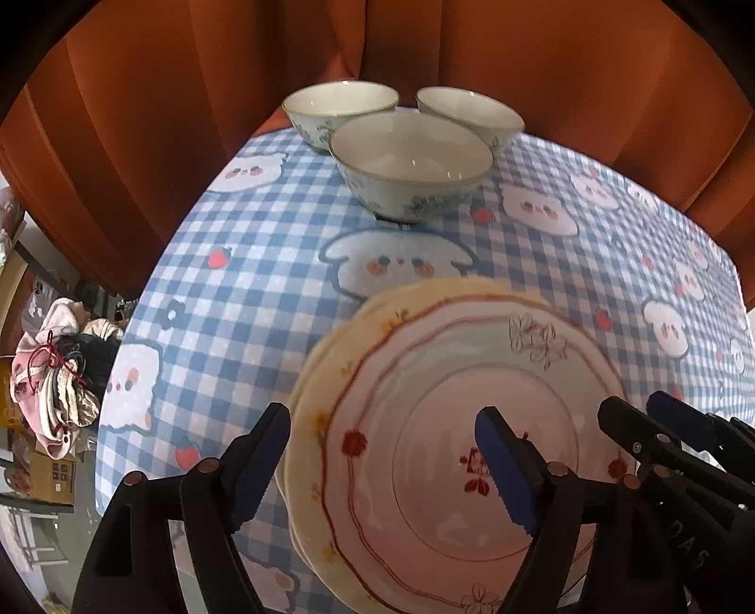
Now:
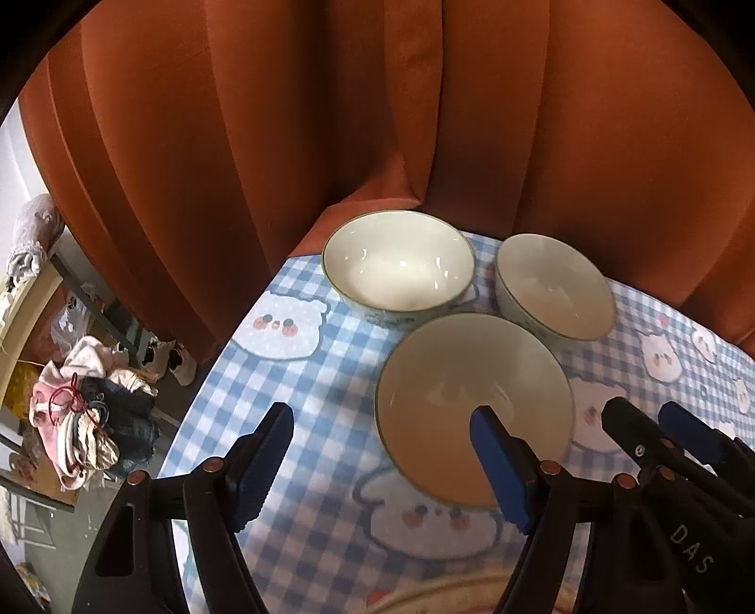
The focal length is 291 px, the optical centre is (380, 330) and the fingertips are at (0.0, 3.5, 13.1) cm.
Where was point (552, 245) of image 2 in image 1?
[465, 92]
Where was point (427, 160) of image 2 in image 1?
[359, 43]
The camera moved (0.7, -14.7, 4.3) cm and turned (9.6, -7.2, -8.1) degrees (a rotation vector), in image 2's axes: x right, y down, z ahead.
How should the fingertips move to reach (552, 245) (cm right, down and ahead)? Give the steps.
Match in image 1: (465, 92)
Lens distortion: too large to triangulate
Estimated depth ≈ 25.0 cm
Right of the camera ≈ 17.5 cm
Down from the camera ≈ -8.7 cm
Offset = (right, down, depth) - fingertips = (17.5, -8.7, 25.0) - (0.0, 3.5, 13.1) = (17.5, -12.2, 11.9) cm
If I closed now, would that point be between the fingertips? no
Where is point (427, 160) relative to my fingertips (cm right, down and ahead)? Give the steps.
Match in image 1: (359, 43)
Lens distortion: too large to triangulate
Estimated depth ≈ 25.1 cm
Right of the camera ≈ 4.6 cm
Down from the camera ≈ -16.9 cm
Offset = (right, down, depth) - fingertips = (4.6, -16.9, 25.1) - (0.0, 3.5, 13.1) = (4.6, -20.4, 12.0) cm
If I closed now, would that point be between the fingertips? no
